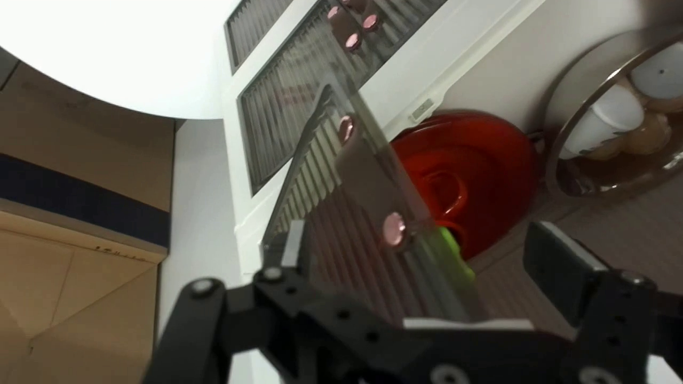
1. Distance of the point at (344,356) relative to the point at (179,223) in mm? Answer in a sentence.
distance from the point at (179,223) to the point at (344,356) is roughly 1266 mm
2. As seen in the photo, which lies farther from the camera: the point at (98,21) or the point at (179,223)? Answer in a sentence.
For the point at (98,21) versus the point at (179,223), the deeper object is the point at (179,223).
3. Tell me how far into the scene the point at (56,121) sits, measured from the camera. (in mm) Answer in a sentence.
The range from the camera to the point at (56,121) is 1203 mm.
